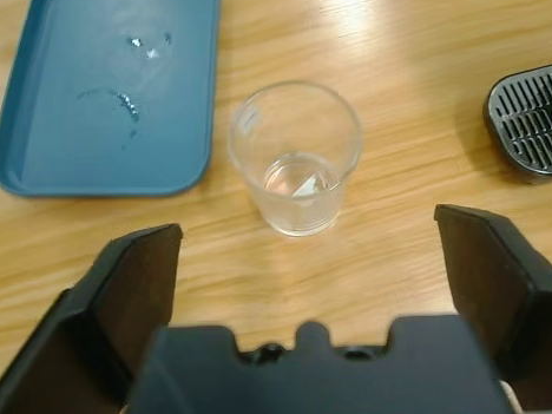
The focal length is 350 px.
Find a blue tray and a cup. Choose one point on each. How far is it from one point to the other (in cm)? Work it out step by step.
Blue tray: at (107, 109), depth ≈ 28.5 cm
Cup: at (296, 136), depth ≈ 26.8 cm
Gap in the image plane ≈ 15.7 cm
Depth gap = 28.5 - 26.8 = 1.7 cm
Total distance = sqrt(gap in the image plane^2 + depth gap^2) = sqrt(15.7^2 + 1.7^2) = 15.8 cm
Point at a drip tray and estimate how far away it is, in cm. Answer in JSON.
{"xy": [545, 127], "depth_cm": 25.0}
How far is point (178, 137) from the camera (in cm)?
27.8
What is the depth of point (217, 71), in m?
0.30
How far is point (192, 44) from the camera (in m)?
0.30
